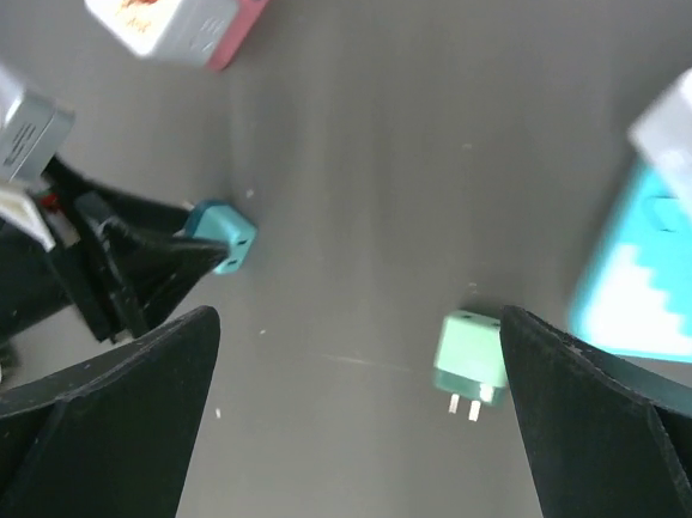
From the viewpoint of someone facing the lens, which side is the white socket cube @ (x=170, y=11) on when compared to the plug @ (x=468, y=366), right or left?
right
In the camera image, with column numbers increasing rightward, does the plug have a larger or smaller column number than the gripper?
larger
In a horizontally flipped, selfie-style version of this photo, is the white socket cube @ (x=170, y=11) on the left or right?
right
